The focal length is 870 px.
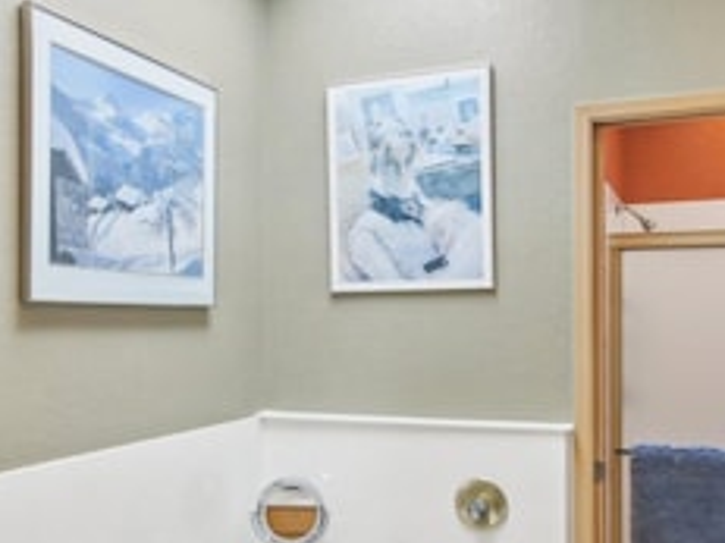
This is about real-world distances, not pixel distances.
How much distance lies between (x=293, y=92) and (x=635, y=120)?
3.75 ft

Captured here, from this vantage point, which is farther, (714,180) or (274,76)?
(714,180)

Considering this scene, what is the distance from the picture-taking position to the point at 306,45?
10.2 feet

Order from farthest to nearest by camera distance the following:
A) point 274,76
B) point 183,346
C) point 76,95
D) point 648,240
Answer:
point 648,240, point 274,76, point 183,346, point 76,95

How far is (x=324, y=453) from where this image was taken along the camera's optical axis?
2.98m

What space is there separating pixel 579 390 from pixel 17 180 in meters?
1.78

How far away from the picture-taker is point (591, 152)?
283 centimetres

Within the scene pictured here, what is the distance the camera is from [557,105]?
9.28 feet

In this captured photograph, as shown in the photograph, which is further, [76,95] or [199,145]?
[199,145]

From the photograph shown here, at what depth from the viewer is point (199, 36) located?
8.98ft

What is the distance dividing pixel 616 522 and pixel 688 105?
1967 mm

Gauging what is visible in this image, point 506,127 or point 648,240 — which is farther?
point 648,240

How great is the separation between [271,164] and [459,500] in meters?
1.33

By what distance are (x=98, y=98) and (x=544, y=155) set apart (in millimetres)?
1397

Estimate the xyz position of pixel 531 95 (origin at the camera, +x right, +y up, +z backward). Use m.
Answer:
(0.52, 0.55, -2.85)

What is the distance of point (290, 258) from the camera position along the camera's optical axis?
10.2 ft

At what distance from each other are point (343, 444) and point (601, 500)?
0.85 meters

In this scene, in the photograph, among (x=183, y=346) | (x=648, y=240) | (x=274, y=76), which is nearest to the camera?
(x=183, y=346)

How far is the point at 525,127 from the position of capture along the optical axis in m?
2.86

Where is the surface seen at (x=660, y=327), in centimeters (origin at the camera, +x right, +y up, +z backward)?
(127, -26, -394)

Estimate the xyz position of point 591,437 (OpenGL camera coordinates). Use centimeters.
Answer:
(70, -53, -280)

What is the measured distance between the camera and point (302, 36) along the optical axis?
10.2 feet

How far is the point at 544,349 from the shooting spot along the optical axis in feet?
9.21
